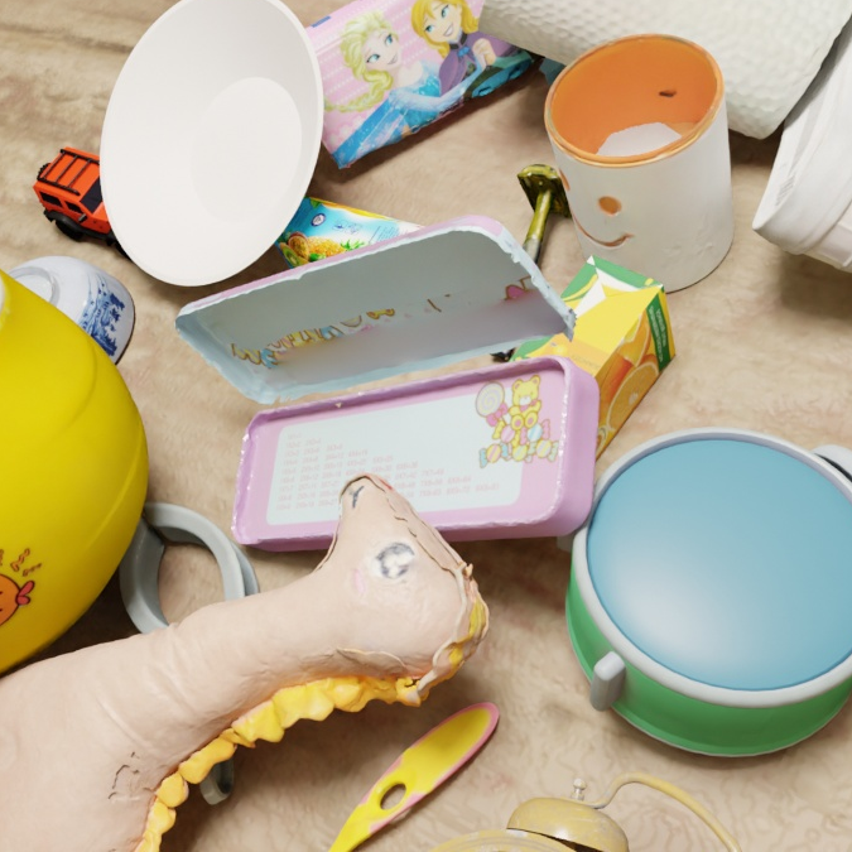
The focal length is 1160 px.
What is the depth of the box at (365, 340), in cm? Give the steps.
Endpoints: (175, 324), (575, 324)
Actual size ~ 18.1 cm
Size in the image = 575 - 175 = 400 px
Distance from the camera = focal length * actual size / size in the image = 1160 * 18.1 / 400 = 52.5 cm
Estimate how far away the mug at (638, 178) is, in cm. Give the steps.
Endpoints: (670, 35), (670, 292)
Actual size ~ 12.9 cm
Size in the image = 292 - 35 = 257 px
Distance from the camera = focal length * actual size / size in the image = 1160 * 12.9 / 257 = 58.2 cm
